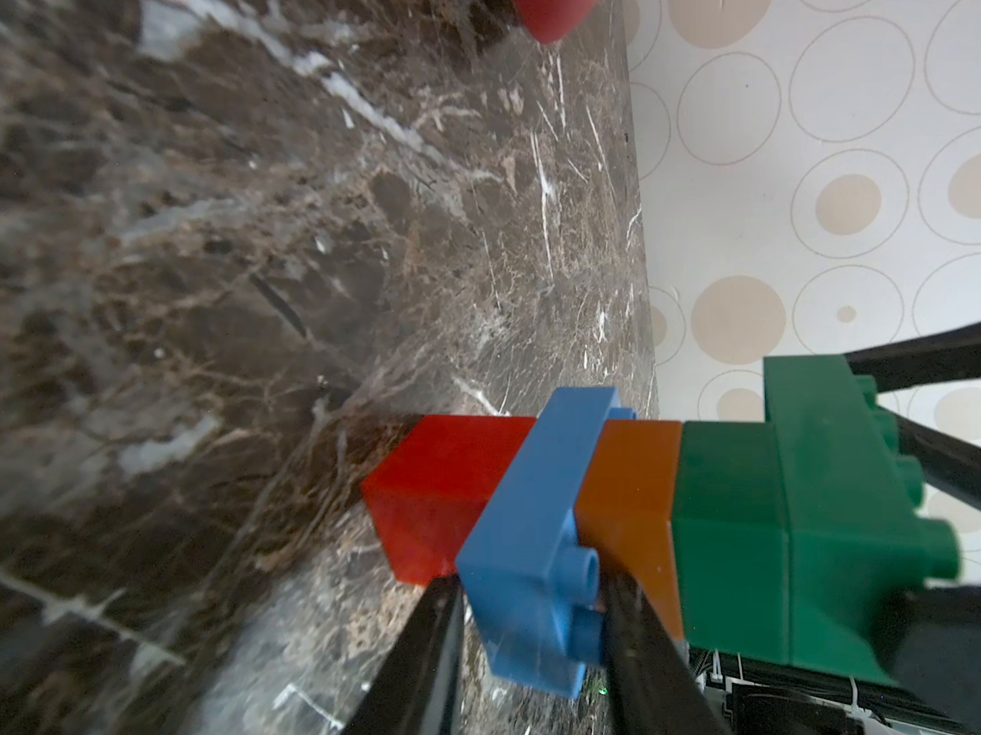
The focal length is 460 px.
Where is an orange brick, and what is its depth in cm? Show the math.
Position in the image: (631, 498)
Endpoints: (579, 531), (671, 530)
Span in pixels = sqrt((671 - 579)^2 + (531 - 530)^2) = 92 px
Real span: about 1.8 cm
Distance = focal length * real span / span in pixels = 460 * 1.8 / 92 = 9.0 cm
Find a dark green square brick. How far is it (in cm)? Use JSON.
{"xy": [730, 534], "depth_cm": 8.2}
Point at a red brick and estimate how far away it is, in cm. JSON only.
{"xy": [440, 491], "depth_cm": 10.9}
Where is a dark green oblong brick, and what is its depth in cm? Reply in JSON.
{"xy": [843, 498], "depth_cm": 8.1}
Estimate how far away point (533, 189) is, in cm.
22.9
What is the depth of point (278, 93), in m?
0.100
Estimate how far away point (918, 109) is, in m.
0.444
